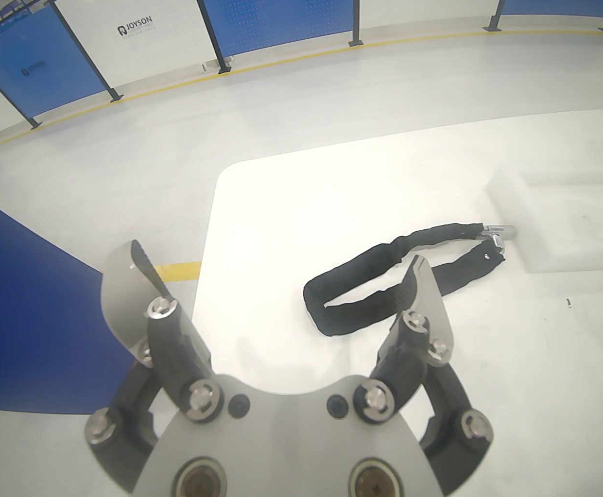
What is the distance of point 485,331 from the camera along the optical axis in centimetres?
26.3

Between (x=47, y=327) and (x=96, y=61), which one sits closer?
(x=47, y=327)

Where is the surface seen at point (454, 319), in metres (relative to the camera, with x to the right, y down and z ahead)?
(0.180, 0.083, 0.275)

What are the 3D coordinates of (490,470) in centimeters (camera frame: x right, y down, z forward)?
(16.8, 19.6, 18.9)

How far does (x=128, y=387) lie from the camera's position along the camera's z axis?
0.245 feet

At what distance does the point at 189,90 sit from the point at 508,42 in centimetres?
323.4

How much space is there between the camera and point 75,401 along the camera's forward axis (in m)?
0.580

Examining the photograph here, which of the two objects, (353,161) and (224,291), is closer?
(224,291)

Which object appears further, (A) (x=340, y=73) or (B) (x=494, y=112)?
(A) (x=340, y=73)

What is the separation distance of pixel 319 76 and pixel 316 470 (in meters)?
2.605

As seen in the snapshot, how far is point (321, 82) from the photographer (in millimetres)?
2003

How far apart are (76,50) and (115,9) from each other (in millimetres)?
669

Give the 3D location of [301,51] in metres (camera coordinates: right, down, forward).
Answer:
(0.003, -2.147, 2.422)

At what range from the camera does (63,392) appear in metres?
0.540

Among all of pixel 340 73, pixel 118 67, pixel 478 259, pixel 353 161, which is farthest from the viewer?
pixel 118 67

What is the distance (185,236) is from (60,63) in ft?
9.738

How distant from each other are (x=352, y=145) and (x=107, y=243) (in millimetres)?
1554

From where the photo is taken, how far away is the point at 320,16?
2.148 meters

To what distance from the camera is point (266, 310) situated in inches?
12.25

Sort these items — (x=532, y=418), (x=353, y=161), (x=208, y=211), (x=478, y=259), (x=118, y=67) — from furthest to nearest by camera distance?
(x=118, y=67)
(x=208, y=211)
(x=353, y=161)
(x=478, y=259)
(x=532, y=418)

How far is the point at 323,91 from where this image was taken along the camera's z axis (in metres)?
1.908

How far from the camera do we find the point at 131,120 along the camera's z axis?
2.167 m

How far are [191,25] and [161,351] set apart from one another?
3.227m
